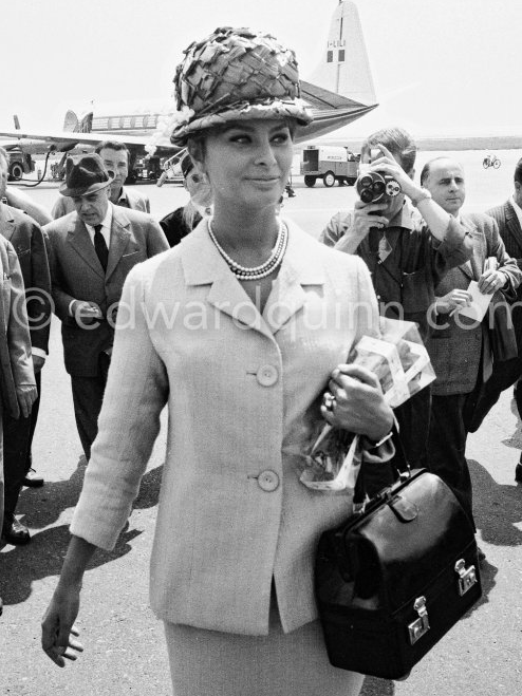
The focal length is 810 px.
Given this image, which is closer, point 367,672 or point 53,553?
point 367,672

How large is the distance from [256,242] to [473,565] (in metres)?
0.87

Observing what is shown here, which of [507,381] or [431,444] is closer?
[431,444]

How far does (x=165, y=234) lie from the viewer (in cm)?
540

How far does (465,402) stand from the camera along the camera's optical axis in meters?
4.38

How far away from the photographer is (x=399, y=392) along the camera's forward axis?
5.67 feet

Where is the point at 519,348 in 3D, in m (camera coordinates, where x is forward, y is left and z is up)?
(5.07, -1.62, 0.00)

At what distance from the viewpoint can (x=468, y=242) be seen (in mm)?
3618

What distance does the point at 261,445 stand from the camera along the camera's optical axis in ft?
5.37

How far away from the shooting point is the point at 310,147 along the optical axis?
139 feet

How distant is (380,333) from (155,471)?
3846mm

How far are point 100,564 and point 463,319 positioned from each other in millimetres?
2262

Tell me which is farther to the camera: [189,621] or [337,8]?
[337,8]

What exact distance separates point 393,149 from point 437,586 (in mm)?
2568

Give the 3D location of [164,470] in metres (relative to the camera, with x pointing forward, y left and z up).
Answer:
(1.79, 0.21, -0.27)

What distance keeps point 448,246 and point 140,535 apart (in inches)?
91.2

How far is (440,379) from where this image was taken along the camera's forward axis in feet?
13.6

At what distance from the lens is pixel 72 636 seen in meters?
1.85

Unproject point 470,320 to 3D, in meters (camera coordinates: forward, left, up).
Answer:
(4.15, -1.08, 0.14)

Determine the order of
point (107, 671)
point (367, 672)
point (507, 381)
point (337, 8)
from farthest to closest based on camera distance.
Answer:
point (337, 8)
point (507, 381)
point (107, 671)
point (367, 672)

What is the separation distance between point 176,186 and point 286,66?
127 ft

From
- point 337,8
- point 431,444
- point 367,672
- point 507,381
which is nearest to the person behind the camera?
point 367,672

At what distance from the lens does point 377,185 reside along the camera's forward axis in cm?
354
